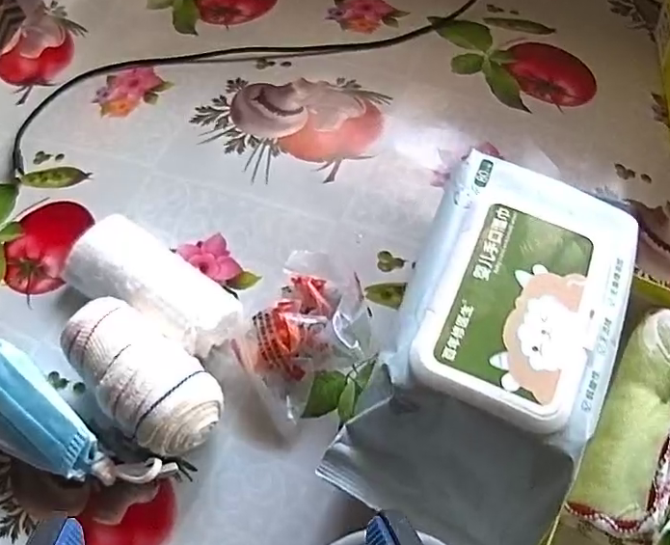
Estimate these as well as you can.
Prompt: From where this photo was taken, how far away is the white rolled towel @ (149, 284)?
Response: 28.2 cm.

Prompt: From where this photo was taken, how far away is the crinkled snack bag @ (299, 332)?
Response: 26.1 cm.

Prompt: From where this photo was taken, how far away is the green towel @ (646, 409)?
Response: 23.0 cm.

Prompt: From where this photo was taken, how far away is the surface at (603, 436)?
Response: 22.7 cm.

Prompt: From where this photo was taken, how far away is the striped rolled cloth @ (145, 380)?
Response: 23.8 cm.

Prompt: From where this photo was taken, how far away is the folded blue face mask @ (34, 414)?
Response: 24.1 cm.

